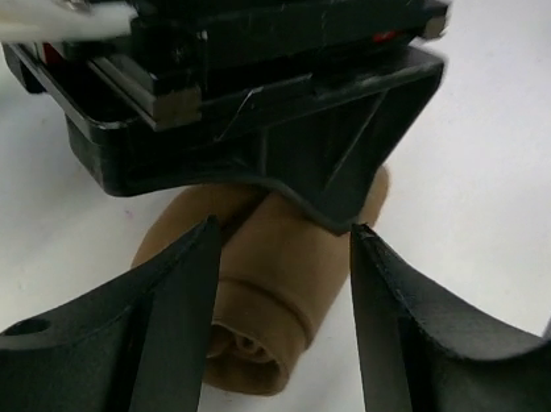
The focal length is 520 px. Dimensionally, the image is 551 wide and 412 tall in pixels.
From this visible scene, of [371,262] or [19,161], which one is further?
[19,161]

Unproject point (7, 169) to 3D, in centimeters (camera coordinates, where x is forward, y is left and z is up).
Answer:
(19.2, 9.7, 1.4)

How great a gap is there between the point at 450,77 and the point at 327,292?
16.6cm

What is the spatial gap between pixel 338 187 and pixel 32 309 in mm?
113

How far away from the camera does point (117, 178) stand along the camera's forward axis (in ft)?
0.320

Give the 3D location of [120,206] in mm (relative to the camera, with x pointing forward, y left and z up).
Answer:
(203, 60, 0)

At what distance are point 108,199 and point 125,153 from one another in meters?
0.113

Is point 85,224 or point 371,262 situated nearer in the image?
point 371,262

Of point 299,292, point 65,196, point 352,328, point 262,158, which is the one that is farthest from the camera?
point 352,328

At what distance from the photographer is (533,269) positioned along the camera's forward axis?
10.72 inches

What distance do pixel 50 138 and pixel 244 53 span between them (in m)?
0.130

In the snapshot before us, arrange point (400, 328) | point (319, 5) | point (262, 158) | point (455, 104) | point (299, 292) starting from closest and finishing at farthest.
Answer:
point (400, 328) < point (319, 5) < point (262, 158) < point (299, 292) < point (455, 104)

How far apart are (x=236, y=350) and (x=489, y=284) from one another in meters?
0.142

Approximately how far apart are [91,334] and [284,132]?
0.078 m

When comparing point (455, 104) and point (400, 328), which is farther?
point (455, 104)

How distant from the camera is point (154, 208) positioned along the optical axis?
8.17 inches

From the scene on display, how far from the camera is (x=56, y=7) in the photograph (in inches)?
3.36

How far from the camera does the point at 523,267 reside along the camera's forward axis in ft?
0.887

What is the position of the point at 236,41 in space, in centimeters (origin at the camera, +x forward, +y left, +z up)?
(9.4, 0.7, 3.0)

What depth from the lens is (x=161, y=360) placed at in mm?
94

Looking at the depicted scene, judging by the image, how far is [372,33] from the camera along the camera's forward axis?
0.116 meters

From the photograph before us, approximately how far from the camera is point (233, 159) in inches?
4.72

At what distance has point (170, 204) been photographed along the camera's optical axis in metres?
0.198
